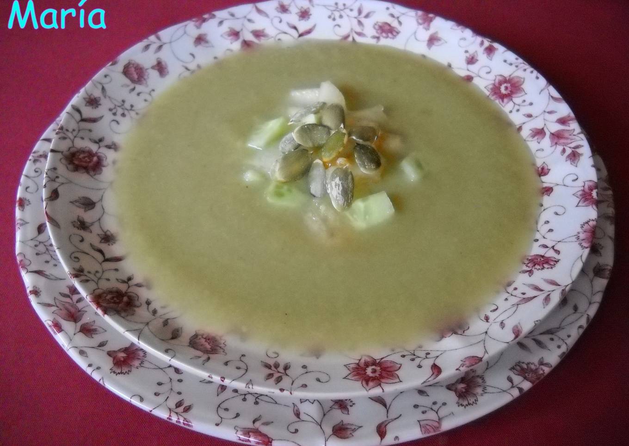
The true length of the cold cucumber soup @ (325,195), not its pixel size, is 167 mm.
From one end to the other, the diced cucumber piece @ (370,211) is roughly 17 mm.
The direct distance between the floral patterned plate @ (293,411) and the soup garnish @ (330,154) works out to 100 mm.
Along its longest axis, the green pumpkin seed @ (341,188) measures 17 mm.
In this image, the depth of the cold cucumber soup @ (325,195) is roughly 320 mm.
The physical width of the green pumpkin seed @ (341,188) comes out to 10 mm.
Looking through the camera, the soup garnish is about 316 mm away.
The longest side of the soup garnish is approximately 66 mm.
